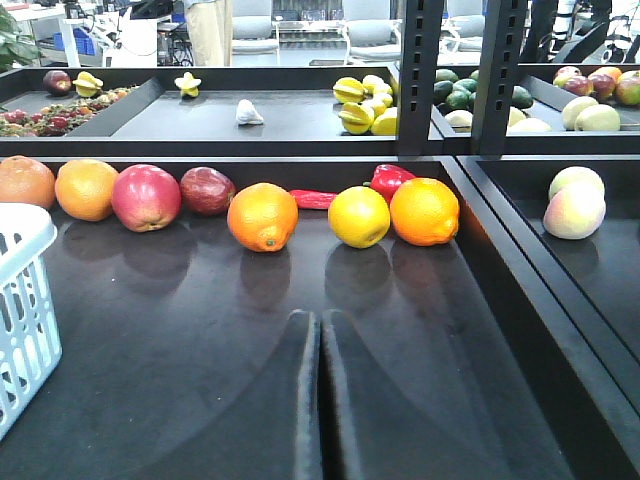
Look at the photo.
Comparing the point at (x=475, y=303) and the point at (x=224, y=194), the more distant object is the point at (x=224, y=194).
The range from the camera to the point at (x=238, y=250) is 685 mm.
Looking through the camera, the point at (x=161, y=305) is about 572 mm away.
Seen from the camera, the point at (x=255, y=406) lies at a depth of 77 mm.
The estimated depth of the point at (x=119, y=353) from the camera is 499 mm.
